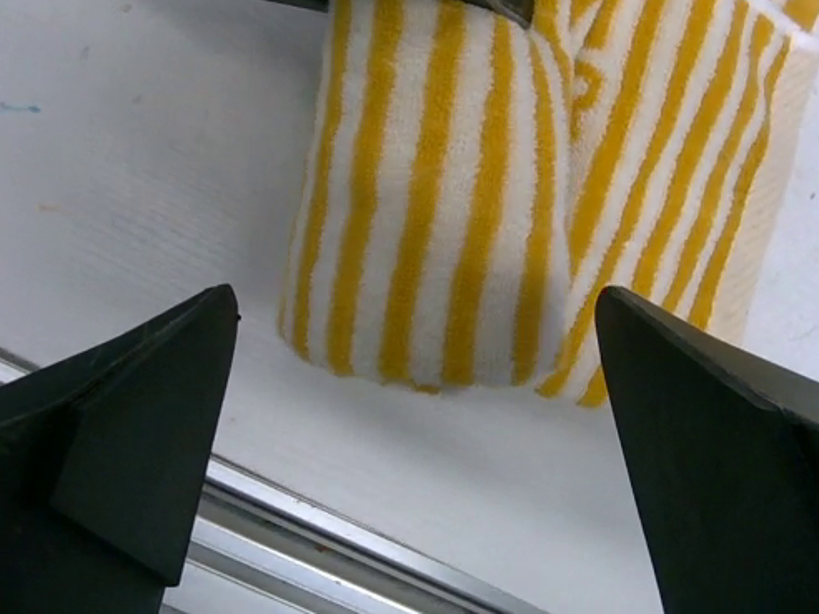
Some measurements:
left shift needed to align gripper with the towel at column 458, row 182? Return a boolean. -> false
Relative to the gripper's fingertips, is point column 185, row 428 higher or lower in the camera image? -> lower
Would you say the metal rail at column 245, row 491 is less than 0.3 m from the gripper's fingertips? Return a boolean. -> true
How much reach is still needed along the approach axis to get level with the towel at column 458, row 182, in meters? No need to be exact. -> 0.03
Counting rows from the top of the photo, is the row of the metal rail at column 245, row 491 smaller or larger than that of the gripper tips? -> larger
